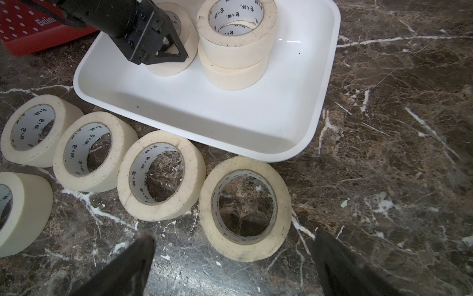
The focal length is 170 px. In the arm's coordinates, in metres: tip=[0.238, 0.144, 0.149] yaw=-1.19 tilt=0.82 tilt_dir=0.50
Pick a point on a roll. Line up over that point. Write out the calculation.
Roll: at (244, 249)
Spot straight below the gripper: (248, 224)
Offset right in the picture ≈ -0.004 m
Offset up in the picture ≈ -0.022 m
Picture right, in the arm's axes = (cos(yaw), sin(yaw)) = (cos(-1.19), sin(-1.19)) = (0.372, -0.928)
Picture up, in the arm's axes = (-sin(yaw), cos(yaw)) = (0.928, 0.372)
Move = offset right × picture right + offset up × picture up = -0.004 × (0.372, -0.928) + (-0.022) × (0.928, 0.372) = (-0.022, -0.004) m
New position = tip + move = (0.238, 0.144) + (-0.022, -0.004) = (0.216, 0.140) m
Length of the move = √((-0.022)² + (-0.004)²) = 0.022 m
Lined up before the move (within 0.02 m)? 0.022 ≥ 0.02, so no
